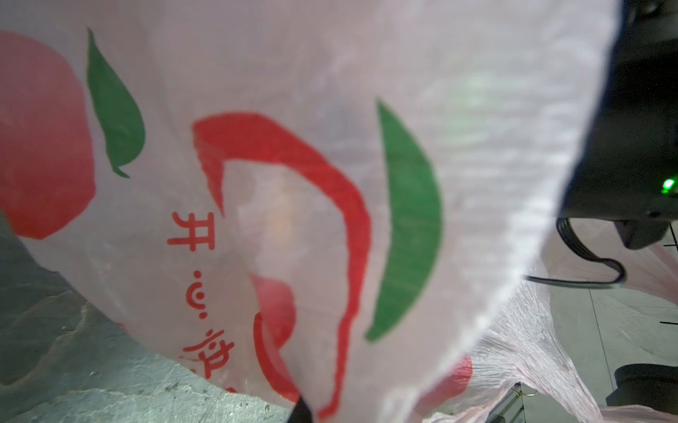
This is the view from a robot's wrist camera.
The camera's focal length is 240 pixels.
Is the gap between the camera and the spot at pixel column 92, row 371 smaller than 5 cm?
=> No
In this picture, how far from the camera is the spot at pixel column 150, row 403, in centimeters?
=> Depth: 12.7 cm.
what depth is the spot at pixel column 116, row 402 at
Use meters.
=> That's 0.118 m.
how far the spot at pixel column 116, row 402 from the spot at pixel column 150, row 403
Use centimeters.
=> That's roughly 1.6 cm.
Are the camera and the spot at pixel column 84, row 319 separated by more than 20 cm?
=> No
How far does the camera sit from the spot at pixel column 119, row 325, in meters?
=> Its depth is about 0.121 m.
